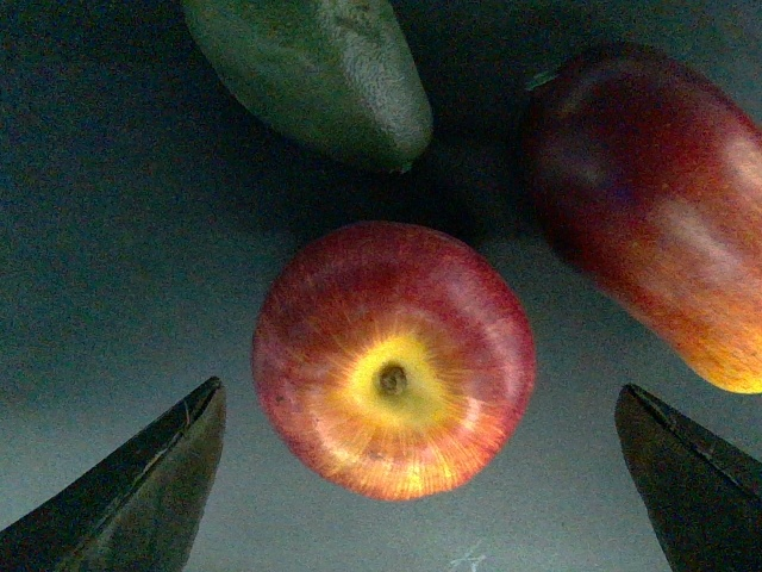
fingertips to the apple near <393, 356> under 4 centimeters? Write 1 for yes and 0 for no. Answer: 1
